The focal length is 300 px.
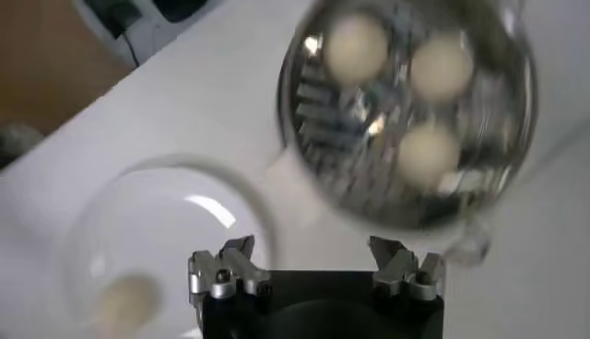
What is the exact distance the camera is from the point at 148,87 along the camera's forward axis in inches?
18.84

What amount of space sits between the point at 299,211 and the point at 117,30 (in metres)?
0.845

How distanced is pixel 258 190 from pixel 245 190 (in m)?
0.022

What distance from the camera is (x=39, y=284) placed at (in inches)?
18.39

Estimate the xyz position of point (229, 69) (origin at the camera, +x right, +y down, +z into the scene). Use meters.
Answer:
(-0.114, -0.167, 0.496)

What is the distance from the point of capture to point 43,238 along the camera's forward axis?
0.465 meters

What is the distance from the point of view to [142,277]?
0.487 m

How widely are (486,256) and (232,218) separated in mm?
491

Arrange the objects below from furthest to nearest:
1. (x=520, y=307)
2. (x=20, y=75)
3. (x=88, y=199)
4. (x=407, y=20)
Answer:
(x=20, y=75)
(x=520, y=307)
(x=88, y=199)
(x=407, y=20)

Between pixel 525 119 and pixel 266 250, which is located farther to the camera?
pixel 266 250

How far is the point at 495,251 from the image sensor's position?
588 millimetres

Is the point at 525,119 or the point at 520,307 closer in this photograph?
the point at 525,119

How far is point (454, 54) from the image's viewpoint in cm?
37.4

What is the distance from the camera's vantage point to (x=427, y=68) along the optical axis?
384mm

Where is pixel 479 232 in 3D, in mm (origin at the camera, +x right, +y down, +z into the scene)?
(351, 119, 579)

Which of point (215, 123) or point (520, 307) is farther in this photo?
point (520, 307)

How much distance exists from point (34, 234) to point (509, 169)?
67.2cm

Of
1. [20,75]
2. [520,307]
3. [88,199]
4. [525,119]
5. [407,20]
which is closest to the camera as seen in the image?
[525,119]

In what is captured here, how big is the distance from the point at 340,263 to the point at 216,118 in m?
0.331

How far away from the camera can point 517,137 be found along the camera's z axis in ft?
1.142

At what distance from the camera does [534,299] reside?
0.603 metres

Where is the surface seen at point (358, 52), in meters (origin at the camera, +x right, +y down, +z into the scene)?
(0.077, -0.151, 0.386)

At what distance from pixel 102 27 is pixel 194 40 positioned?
0.644 m
